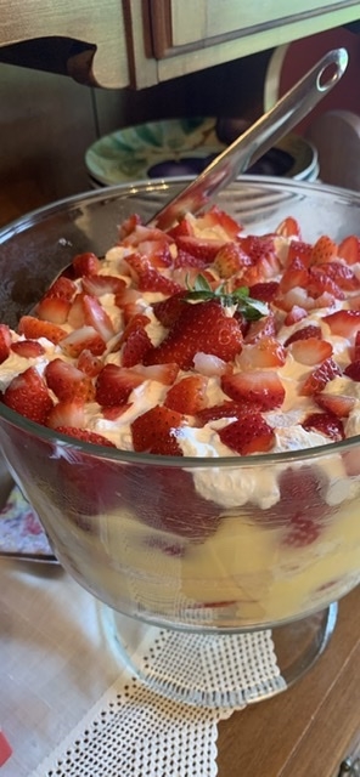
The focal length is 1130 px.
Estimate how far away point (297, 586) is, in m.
0.567
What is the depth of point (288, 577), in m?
0.556
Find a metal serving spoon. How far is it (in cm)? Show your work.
Location: (258, 139)
Edges: (158, 226), (346, 56)
Size in pixels = √((346 − 158)² + (226 − 56)²) = 253 px
True size ≈ 15.7 cm
Distance = focal length × true size ÷ size in pixels = 1130 × 15.7 ÷ 253 = 70.1 cm
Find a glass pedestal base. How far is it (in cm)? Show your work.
Location: (218, 657)
Edges: (118, 657), (320, 654)
Size in pixels = √((320 − 118)² + (657 − 654)²) = 202 px
True size ≈ 11.4 cm
Distance = focal length × true size ÷ size in pixels = 1130 × 11.4 ÷ 202 = 63.8 cm
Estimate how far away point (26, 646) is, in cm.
63.2
